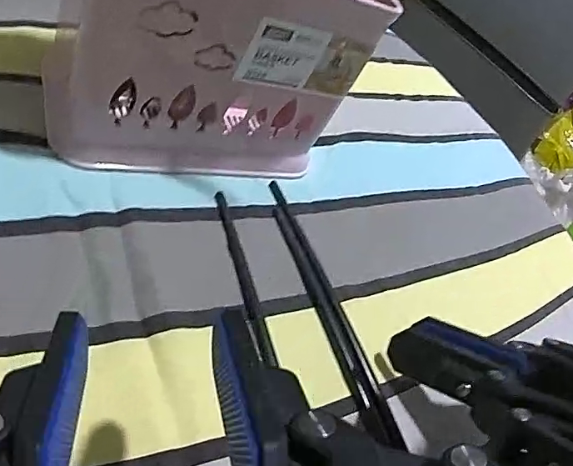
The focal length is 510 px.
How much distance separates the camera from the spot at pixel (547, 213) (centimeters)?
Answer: about 41 cm
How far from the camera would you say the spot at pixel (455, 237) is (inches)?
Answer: about 13 in
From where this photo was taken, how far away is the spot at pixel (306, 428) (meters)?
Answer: about 0.08 m
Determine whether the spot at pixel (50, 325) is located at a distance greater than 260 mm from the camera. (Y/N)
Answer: N
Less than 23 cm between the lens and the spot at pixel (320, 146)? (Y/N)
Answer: N
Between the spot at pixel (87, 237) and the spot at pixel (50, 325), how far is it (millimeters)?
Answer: about 44 mm
